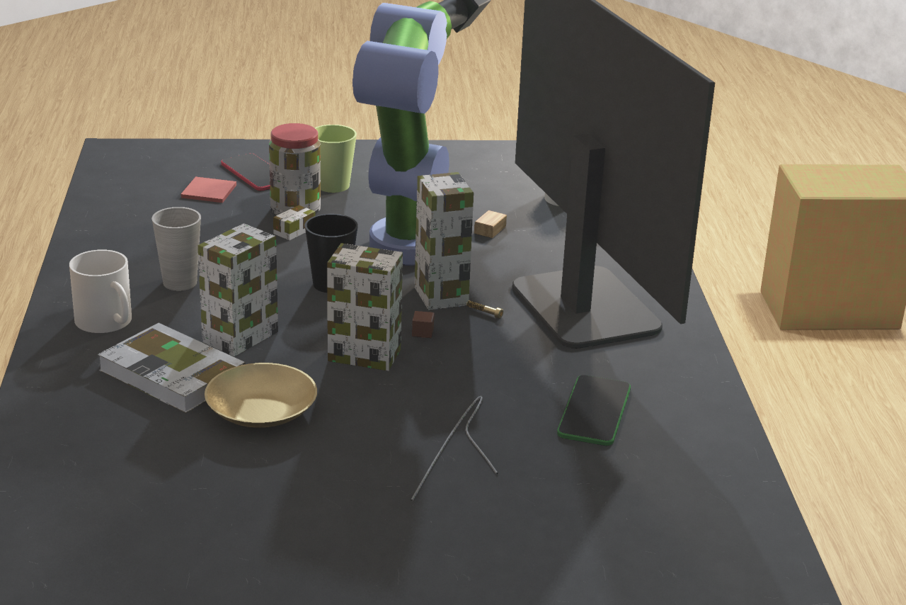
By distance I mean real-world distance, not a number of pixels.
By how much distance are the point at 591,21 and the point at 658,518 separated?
73.4cm

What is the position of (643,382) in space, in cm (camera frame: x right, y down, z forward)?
(27.2, 11.4, 221.3)

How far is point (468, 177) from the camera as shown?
2.81 m

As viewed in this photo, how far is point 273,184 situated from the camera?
8.572ft

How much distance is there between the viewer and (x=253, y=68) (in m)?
5.39

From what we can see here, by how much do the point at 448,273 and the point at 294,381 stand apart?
33.4cm

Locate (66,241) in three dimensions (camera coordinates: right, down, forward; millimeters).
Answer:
(-630, -100, 2533)

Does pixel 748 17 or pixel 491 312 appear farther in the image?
pixel 748 17

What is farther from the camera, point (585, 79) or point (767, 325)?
point (767, 325)

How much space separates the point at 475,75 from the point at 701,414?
3.40 metres

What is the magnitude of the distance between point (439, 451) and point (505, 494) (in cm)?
12.0

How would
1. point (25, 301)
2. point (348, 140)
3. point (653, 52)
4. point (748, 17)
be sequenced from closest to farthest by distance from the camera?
point (653, 52) < point (348, 140) < point (25, 301) < point (748, 17)

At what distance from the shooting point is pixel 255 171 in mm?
2779

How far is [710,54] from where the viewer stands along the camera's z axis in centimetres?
567.7

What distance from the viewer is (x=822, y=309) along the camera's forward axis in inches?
152.70

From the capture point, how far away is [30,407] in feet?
6.89

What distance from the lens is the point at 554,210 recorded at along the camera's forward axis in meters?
2.70
